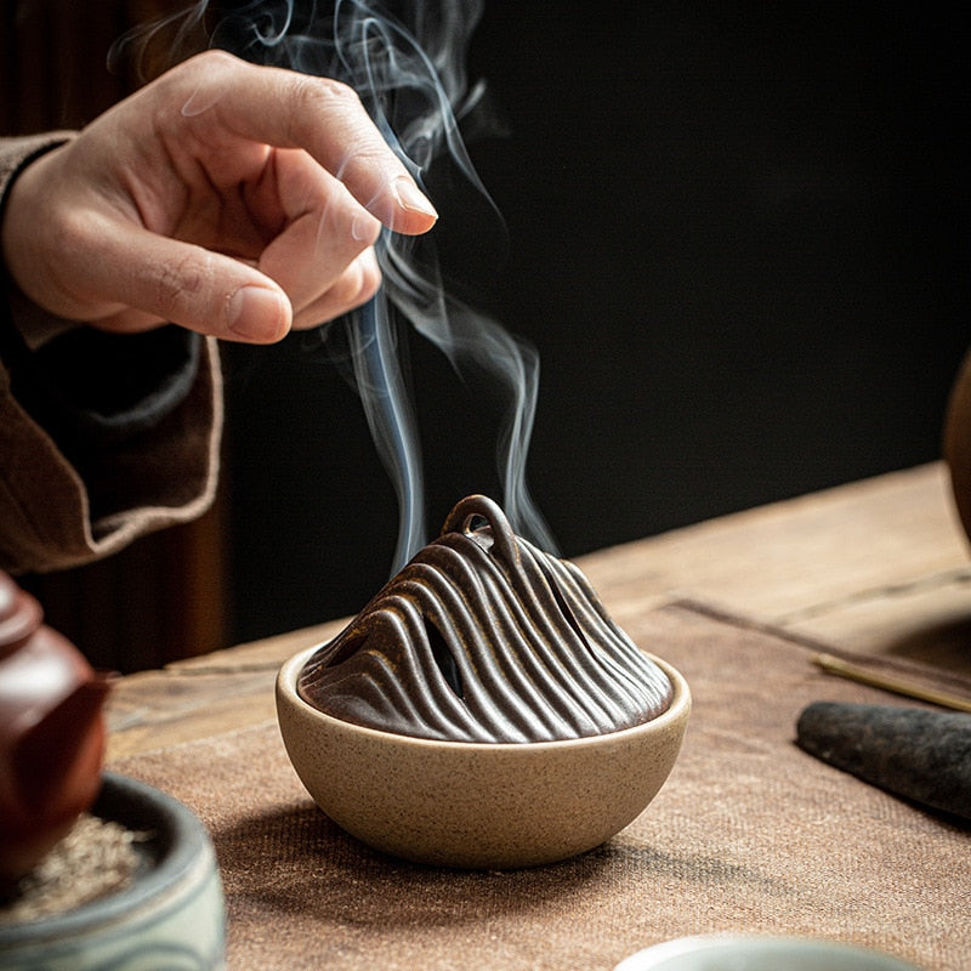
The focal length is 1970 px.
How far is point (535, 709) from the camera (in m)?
0.520
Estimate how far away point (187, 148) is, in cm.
71.3
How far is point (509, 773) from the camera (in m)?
0.507
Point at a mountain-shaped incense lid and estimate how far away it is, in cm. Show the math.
Location: (487, 648)
Edges: (319, 648), (658, 666)
Span in the image = sqrt((658 - 319)^2 + (666 - 648)^2) = 339 px
Actual span: about 9.1 cm
Distance from the camera = focal length * actual span / span in the image = 1970 * 9.1 / 339 = 52.9 cm
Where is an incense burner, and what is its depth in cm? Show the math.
Location: (481, 708)
Edges: (277, 704), (688, 711)
Span in the image = sqrt((688 - 277)^2 + (711 - 704)^2) = 411 px
Actual span: about 10.9 cm
Distance from the camera = focal length * actual span / span in the image = 1970 * 10.9 / 411 = 52.2 cm
